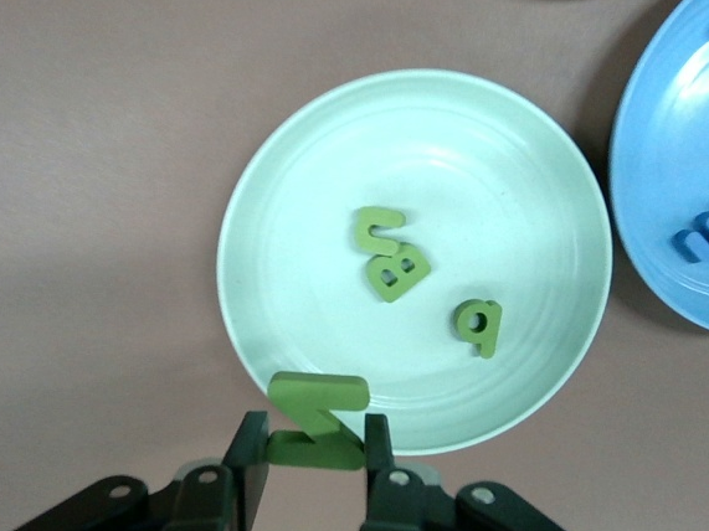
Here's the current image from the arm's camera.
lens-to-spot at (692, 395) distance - 0.298 m.
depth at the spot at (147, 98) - 0.250 m.
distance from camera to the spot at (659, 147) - 0.257 m.
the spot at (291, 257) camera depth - 0.262 m.
